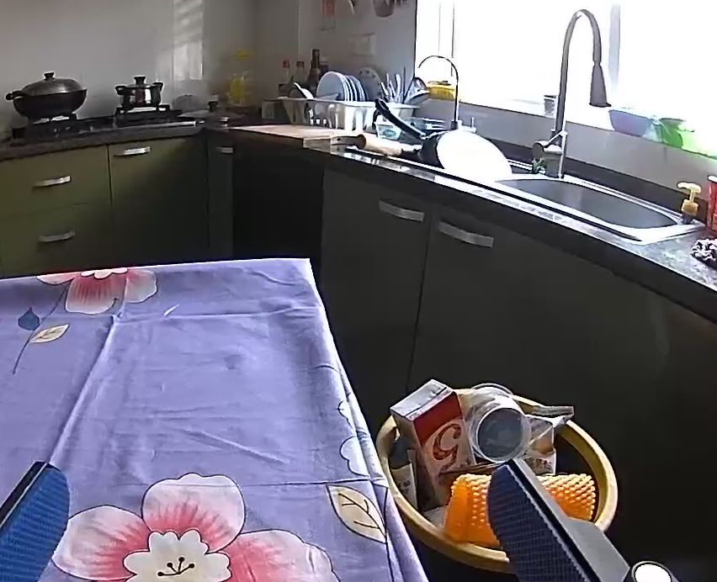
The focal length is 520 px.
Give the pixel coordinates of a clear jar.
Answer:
(500, 425)

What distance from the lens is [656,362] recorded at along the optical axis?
63.8 centimetres

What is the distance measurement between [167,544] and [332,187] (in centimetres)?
107.0

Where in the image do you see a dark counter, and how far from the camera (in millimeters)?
(655, 270), 624 millimeters

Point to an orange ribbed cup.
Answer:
[475, 510]

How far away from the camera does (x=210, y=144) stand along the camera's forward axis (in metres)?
1.911

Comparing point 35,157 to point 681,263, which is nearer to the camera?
point 681,263

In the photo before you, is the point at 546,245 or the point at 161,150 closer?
the point at 546,245

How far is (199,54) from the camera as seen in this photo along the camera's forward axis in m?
2.265

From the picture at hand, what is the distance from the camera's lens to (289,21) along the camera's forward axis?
211.5 centimetres

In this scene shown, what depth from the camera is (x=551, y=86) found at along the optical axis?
4.512 feet

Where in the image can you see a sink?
(597,207)

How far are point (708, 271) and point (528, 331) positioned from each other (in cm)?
32.3

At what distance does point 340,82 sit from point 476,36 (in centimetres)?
52.1

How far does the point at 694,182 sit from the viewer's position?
1.003 metres

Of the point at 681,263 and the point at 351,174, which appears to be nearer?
the point at 681,263

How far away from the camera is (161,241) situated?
1.973m

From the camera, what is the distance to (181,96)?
2.265 meters

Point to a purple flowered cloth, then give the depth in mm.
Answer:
[75, 413], 367 mm

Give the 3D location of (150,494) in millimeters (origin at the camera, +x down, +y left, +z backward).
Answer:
(134, 134, -303)

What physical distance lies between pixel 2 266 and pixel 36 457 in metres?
1.735

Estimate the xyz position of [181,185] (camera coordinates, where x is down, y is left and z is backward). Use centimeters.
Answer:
(-42.7, 68.9, -194.5)
